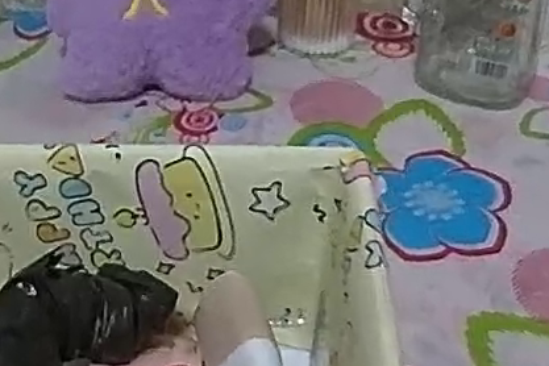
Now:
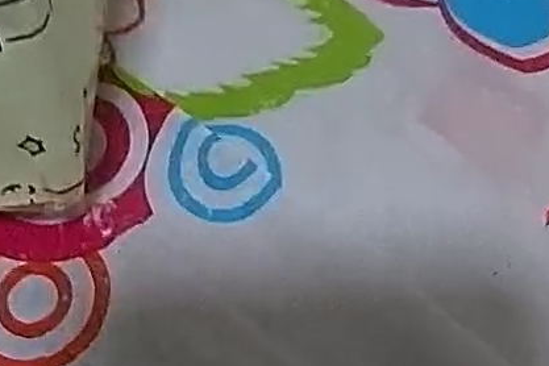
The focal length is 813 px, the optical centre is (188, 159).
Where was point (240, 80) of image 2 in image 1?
out of view
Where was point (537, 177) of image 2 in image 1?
out of view
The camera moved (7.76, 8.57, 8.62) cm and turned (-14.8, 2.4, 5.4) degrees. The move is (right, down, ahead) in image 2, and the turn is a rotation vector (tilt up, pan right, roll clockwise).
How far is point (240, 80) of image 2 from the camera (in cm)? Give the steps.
Match in image 1: out of view, so can't triangulate
Depth ~ 18.4 cm
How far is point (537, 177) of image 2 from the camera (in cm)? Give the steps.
Match in image 1: out of view, so can't triangulate
Depth ~ 16.0 cm
